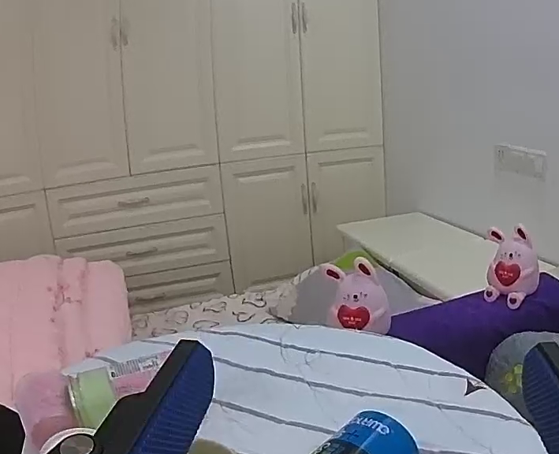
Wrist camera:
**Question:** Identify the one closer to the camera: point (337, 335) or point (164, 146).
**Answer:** point (337, 335)

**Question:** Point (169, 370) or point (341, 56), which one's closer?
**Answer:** point (169, 370)

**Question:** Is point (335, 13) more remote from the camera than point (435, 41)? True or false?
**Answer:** true

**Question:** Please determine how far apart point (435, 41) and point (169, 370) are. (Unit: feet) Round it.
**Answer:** 6 feet

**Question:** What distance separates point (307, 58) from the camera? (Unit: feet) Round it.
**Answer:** 7 feet

